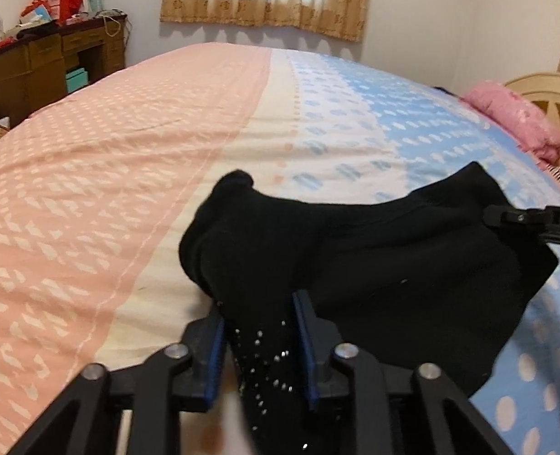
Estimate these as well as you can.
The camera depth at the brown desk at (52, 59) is 95 cm.
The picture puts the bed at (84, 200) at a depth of 18 cm.
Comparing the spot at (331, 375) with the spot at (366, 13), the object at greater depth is the spot at (366, 13).
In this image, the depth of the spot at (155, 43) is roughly 173 cm.
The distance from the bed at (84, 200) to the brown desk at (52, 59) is 165 cm.
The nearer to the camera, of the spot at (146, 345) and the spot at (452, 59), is the spot at (146, 345).
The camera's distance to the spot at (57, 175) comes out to 20 cm.
